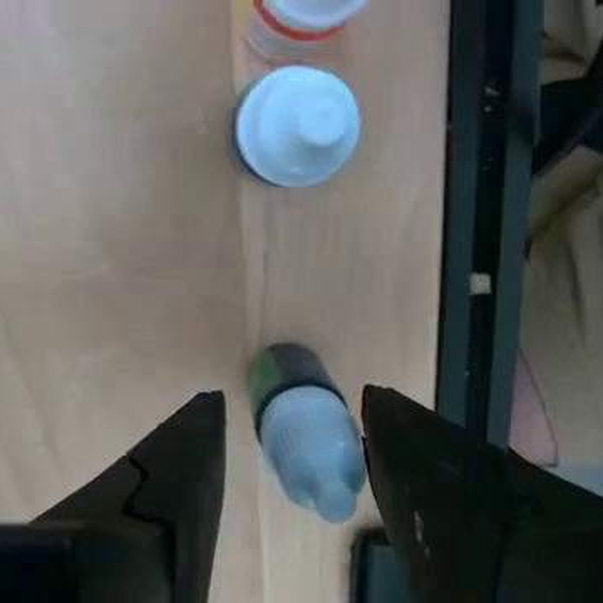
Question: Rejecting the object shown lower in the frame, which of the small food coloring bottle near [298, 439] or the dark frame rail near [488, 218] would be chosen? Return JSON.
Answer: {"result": "the dark frame rail"}

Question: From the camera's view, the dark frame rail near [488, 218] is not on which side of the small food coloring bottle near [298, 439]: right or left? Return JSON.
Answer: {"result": "left"}

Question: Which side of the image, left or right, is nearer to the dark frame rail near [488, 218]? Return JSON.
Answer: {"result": "right"}

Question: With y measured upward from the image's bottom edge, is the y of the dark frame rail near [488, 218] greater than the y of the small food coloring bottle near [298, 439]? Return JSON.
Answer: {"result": "yes"}

